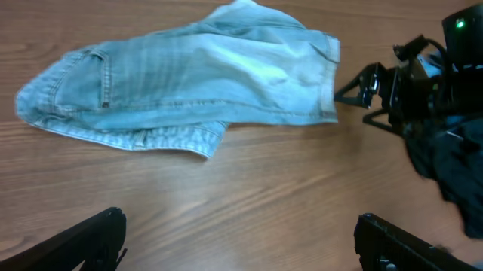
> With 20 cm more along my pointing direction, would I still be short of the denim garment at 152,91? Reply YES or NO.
YES
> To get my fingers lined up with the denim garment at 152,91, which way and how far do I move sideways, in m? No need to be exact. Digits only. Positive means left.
0.13
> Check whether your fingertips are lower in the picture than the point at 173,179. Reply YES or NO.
YES
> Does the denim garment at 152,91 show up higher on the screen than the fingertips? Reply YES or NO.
YES
